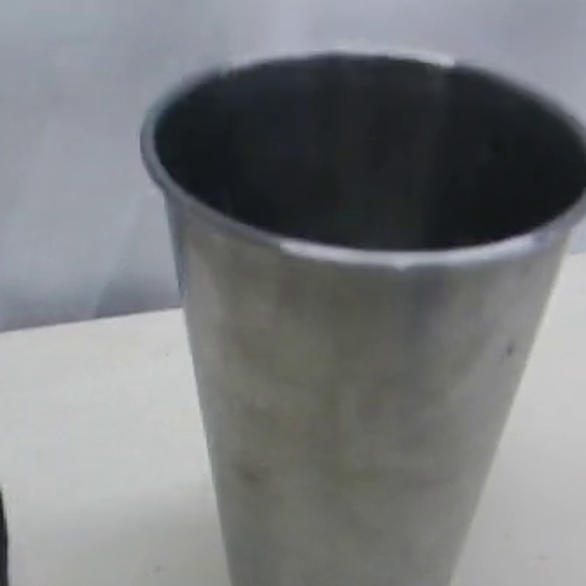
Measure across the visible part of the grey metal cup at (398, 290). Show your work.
True size ~ 12.9 cm
Edges: (350, 55), (456, 565)
Apparent size = sqrt((456 - 350)**2 + (565 - 55)**2) = 521 px
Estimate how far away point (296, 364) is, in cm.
16.2
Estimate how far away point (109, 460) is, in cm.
30.0
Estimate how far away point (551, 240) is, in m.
0.156
